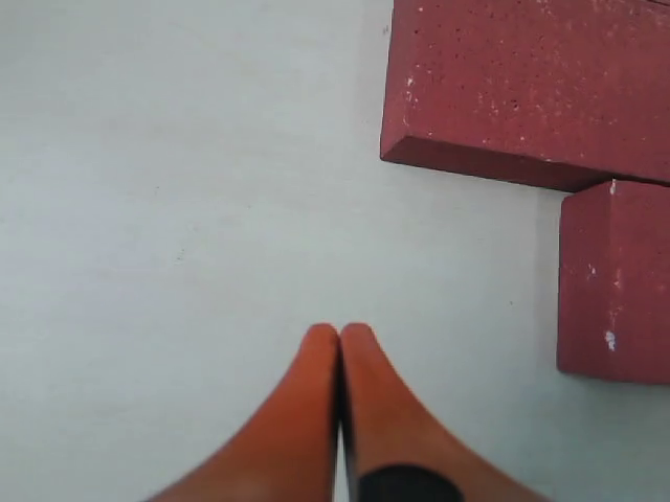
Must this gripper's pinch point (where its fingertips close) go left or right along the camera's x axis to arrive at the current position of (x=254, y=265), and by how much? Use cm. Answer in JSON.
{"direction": "left", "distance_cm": 4.8}

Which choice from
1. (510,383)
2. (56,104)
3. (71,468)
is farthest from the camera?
(510,383)

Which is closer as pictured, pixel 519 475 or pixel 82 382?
pixel 82 382

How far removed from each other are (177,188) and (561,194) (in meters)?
0.25

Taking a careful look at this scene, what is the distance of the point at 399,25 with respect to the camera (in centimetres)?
32.7

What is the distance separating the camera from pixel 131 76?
306mm

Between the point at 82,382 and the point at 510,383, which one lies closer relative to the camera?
the point at 82,382

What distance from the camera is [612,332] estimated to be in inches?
11.51

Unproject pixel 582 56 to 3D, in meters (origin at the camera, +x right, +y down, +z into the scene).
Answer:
(0.151, -0.103, 0.315)

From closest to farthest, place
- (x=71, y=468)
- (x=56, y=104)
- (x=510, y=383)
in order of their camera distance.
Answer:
(x=71, y=468) → (x=56, y=104) → (x=510, y=383)

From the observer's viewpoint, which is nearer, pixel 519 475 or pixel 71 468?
pixel 71 468

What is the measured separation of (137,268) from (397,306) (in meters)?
0.15

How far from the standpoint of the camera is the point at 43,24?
30.0cm

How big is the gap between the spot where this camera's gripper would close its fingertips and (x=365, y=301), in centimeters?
19.7

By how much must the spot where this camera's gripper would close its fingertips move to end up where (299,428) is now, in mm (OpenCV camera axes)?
(-7, -3, -44)

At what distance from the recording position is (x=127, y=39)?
30.9 cm

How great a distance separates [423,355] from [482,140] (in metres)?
0.13

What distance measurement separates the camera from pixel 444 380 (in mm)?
317

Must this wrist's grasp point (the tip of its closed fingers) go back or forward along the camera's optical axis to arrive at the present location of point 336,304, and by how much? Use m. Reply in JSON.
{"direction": "forward", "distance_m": 0.191}

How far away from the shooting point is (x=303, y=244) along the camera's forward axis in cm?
31.3

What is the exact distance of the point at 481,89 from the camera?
0.30 meters

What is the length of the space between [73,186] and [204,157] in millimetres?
73

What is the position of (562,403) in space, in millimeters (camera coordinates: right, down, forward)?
(145, 112, 330)

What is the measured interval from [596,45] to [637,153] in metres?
0.07

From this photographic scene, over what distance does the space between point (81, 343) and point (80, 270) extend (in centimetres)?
3.9

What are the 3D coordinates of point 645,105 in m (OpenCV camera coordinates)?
(0.191, -0.075, 0.319)

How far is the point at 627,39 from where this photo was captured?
12.75 inches
